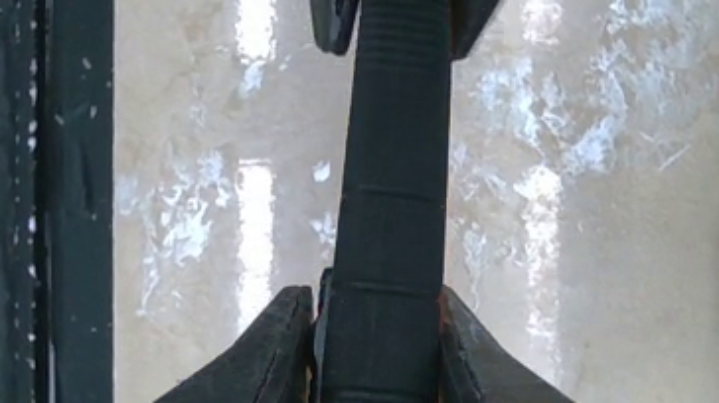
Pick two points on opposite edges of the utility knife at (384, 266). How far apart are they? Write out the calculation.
Physical span ≈ 1.7 cm
Edges: (333, 264), (443, 269)
Span in pixels = sqrt((443 - 333)^2 + (269 - 264)^2) = 110 px
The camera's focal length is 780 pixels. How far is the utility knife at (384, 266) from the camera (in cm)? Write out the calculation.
Distance = focal length * physical span / span in pixels = 780 * 1.7 / 110 = 12.1 cm
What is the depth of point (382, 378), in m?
0.11
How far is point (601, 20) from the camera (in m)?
0.38
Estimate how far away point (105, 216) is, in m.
0.40
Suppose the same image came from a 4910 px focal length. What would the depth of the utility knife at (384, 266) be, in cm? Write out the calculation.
Distance = focal length * physical span / span in pixels = 4910 * 1.7 / 110 = 75.9 cm
